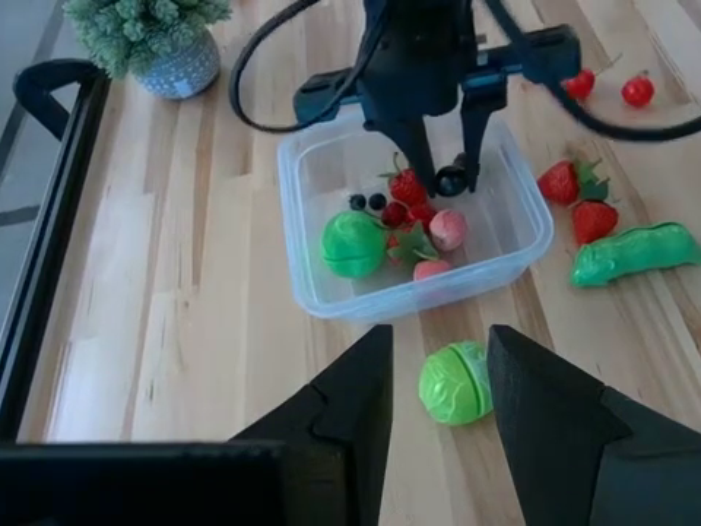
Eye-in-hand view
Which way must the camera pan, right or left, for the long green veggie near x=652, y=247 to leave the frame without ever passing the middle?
left
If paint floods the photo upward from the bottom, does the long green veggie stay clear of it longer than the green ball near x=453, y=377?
yes
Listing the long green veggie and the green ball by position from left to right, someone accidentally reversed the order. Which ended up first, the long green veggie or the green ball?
the long green veggie
